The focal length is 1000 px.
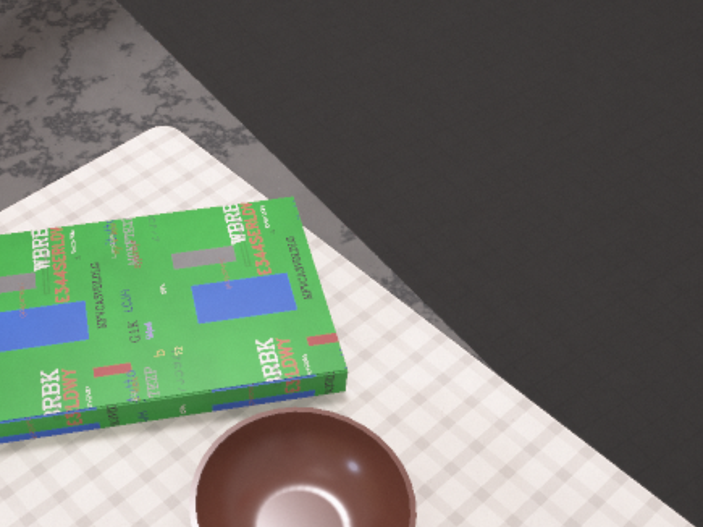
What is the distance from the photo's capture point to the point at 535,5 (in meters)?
2.199

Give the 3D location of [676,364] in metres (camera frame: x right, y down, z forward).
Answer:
(0.482, 0.153, 1.569)

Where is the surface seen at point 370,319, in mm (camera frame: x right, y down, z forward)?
(11, 33, 603)

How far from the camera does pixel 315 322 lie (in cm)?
57.2

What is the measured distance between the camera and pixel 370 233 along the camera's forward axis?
5.591 feet

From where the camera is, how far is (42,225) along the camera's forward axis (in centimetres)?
63.3

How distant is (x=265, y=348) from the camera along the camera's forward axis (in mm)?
556

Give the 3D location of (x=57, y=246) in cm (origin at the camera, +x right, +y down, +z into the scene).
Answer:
(-18.0, -1.1, 59.5)

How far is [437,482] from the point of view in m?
0.532

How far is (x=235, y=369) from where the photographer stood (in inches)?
21.43

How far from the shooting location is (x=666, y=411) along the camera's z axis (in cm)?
150.9

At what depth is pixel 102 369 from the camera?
0.536 metres
